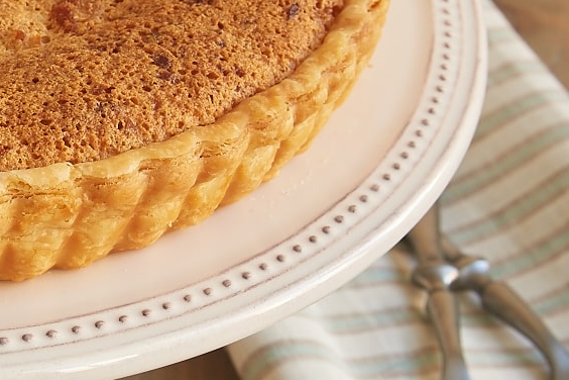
Operator: Say the depth of the fork handle located at [445, 322].
A: 0.630m
B: 0.287m
Robot: A: 0.630m
